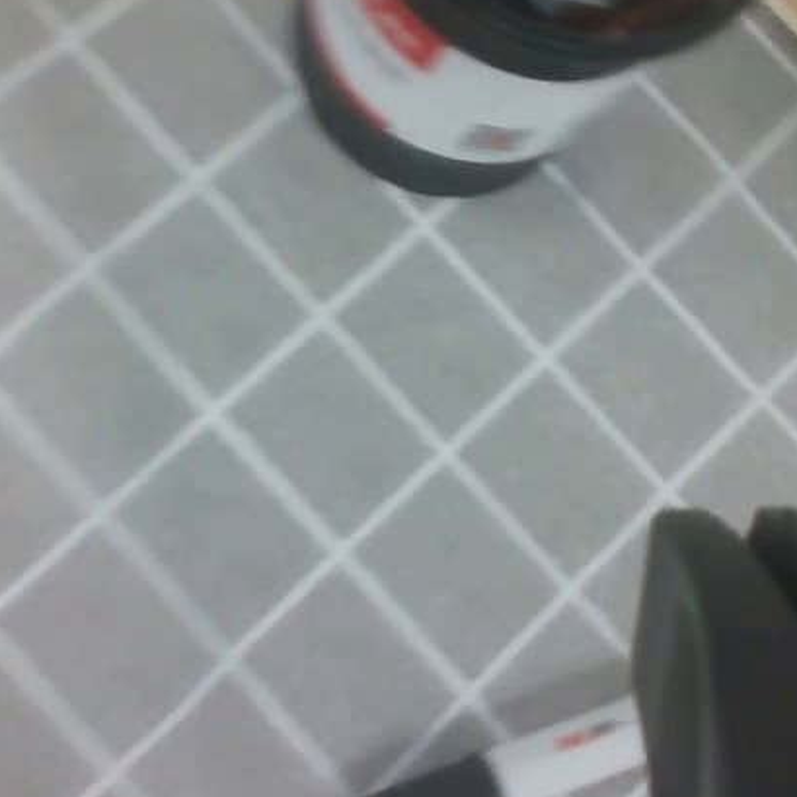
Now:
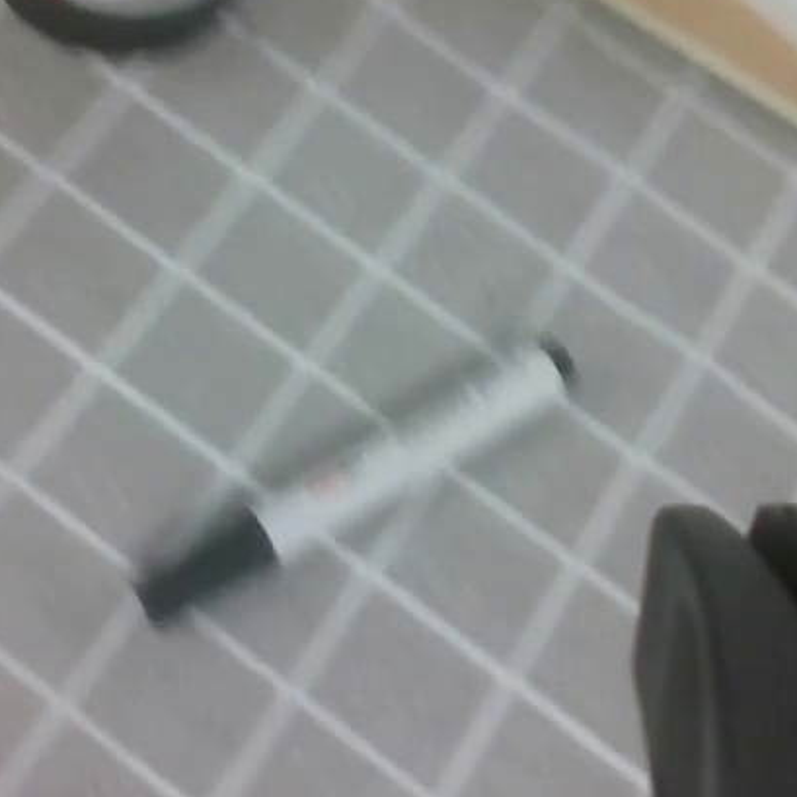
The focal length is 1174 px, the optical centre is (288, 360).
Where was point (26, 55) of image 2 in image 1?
[318, 171]
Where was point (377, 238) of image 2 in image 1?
[671, 461]
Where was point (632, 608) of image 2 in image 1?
out of view
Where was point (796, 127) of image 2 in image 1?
out of view
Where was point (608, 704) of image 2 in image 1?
out of view
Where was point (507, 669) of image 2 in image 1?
out of view
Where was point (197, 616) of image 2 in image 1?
out of view
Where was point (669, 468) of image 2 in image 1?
out of view
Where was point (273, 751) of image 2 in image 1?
out of view
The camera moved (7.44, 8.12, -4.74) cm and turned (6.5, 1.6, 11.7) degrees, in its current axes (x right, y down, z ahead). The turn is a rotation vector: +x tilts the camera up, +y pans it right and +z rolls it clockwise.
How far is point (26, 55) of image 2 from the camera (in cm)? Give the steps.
In image 1: (318, 171)
Lens distortion: small
Without the rotation = (318, 171) rotated by (-6.5, -1.6, -11.7) degrees = (260, 306)
Disparity in y = 306 − 55 = 251 px
Pixels from centre = 306 − 360 = -54 px
Depth = (focal length × move down − pixels from centre × move ahead) ÷ disparity = (1174 × 8.12 − (-54) × (-4.74)) ÷ 251 = (9532.88 − 255.96) ÷ 251 = 9276.92 ÷ 251 = 37.0 cm
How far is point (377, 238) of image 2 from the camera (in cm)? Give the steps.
In image 1: (671, 461)
Lens distortion: small
Without the rotation = (671, 461) rotated by (-6.5, -1.6, -11.7) degrees = (666, 517)
Disparity in x = 666 − 377 = 289 px
Pixels from centre = 666 − 288 = 378 px
Depth = (focal length × move right − pixels from centre × move ahead) ÷ disparity = (1174 × 7.44 − 378 × (-4.74)) ÷ 289 = (8734.56 − (-1791.72)) ÷ 289 = 10526.28 ÷ 289 = 36.4 cm
